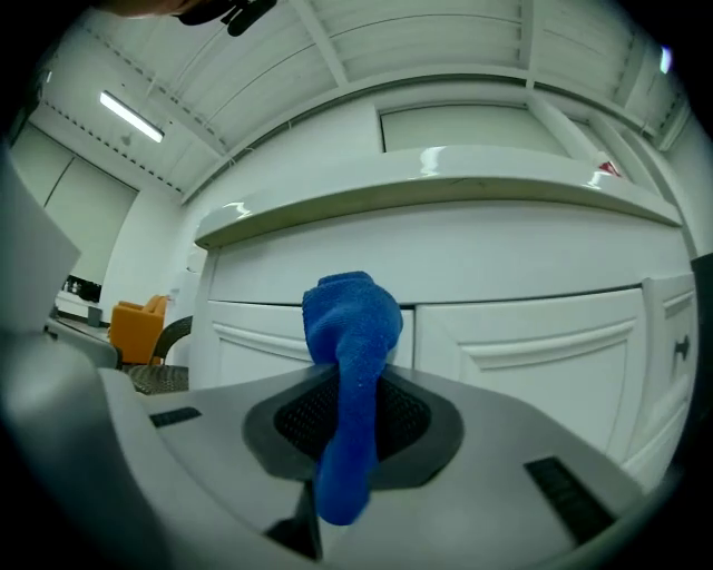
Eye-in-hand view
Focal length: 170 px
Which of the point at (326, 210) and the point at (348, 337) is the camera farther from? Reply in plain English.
The farther one is the point at (326, 210).
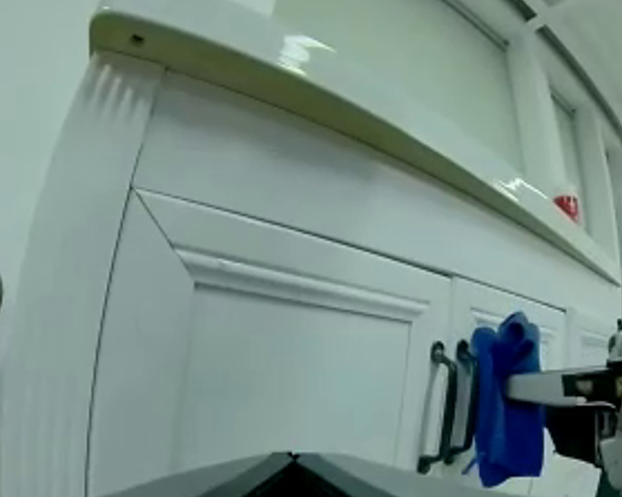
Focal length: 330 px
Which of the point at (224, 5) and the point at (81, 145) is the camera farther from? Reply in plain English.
The farther one is the point at (224, 5).
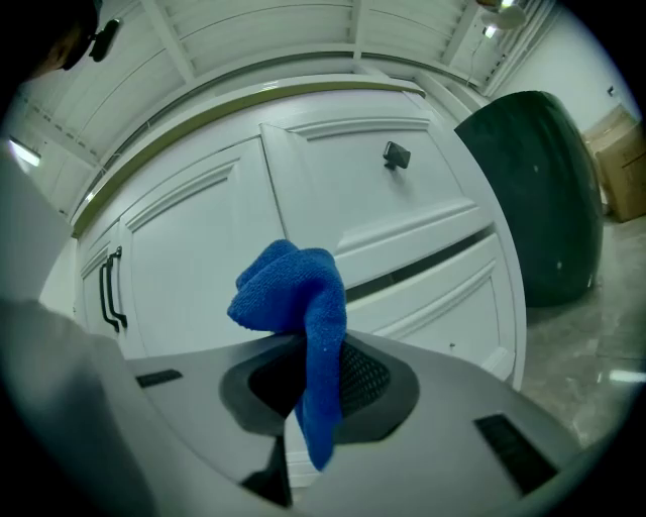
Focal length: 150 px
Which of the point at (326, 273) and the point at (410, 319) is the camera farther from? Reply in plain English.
The farther one is the point at (410, 319).
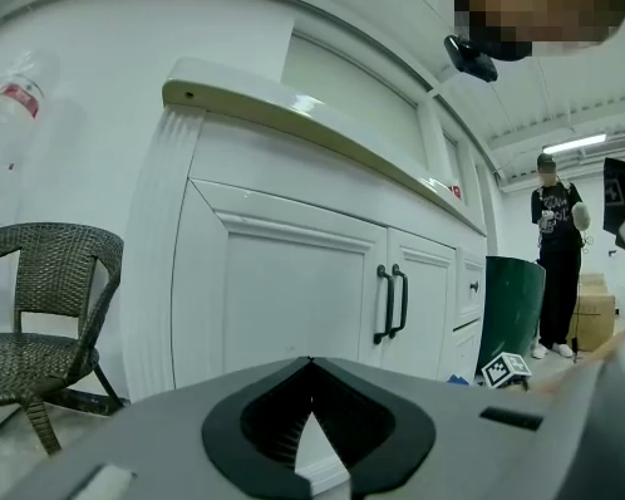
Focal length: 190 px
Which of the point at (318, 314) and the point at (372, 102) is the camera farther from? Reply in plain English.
The farther one is the point at (372, 102).
